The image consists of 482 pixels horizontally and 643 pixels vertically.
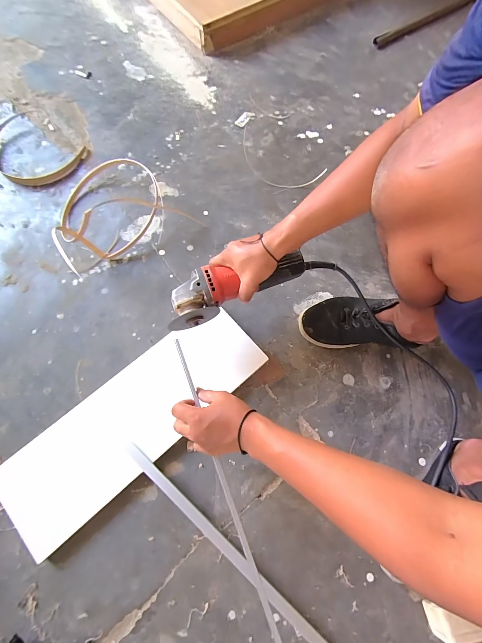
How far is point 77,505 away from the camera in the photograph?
0.46 meters

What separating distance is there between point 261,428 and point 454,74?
1.239 feet

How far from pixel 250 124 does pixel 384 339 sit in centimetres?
67.3

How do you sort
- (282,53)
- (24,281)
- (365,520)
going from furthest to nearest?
(282,53)
(24,281)
(365,520)

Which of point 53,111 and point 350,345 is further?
point 53,111

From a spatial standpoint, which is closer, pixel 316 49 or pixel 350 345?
pixel 350 345

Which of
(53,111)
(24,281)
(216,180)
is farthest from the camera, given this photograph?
(53,111)

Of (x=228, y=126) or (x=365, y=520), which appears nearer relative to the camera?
(x=365, y=520)

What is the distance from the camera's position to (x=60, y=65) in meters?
0.85

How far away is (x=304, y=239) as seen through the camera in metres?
0.42

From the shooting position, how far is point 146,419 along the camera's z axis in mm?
504

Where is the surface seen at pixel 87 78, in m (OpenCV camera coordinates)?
(-0.423, -0.671, 0.822)

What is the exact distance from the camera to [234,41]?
86.4 centimetres

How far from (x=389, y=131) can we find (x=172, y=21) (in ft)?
3.17

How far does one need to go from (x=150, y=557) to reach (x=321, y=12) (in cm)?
149.9

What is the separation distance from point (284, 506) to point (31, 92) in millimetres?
1200

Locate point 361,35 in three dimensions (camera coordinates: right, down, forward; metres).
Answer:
(0.389, -0.909, 0.912)

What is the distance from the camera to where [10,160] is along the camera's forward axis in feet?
2.40

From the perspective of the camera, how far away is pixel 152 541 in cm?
45.2

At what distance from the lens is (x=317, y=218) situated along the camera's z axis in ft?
1.30

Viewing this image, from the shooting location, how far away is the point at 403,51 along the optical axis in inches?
35.51

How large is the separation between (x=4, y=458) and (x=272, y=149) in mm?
903

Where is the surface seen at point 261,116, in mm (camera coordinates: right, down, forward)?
(61, -560, 786)
